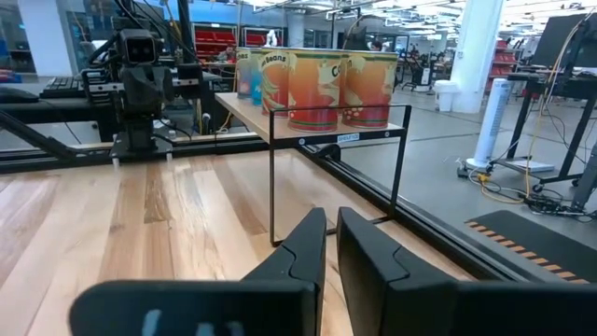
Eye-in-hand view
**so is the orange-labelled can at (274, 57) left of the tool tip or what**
yes

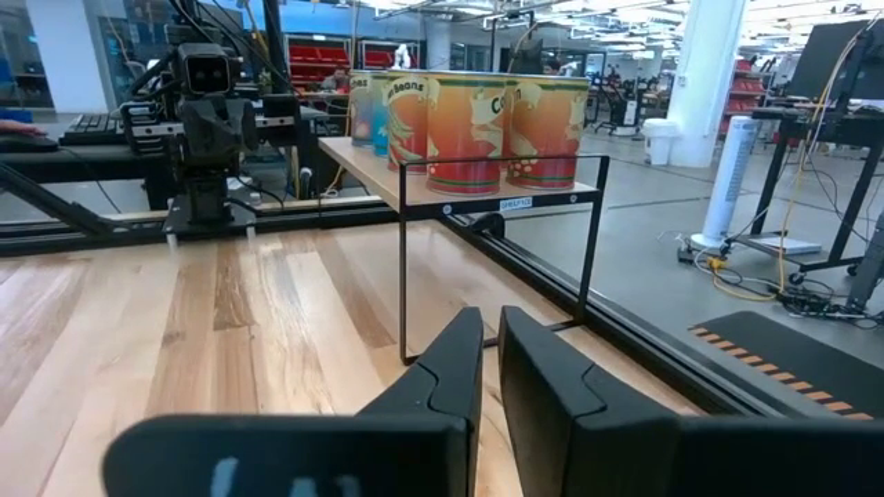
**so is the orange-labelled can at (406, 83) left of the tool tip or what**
yes

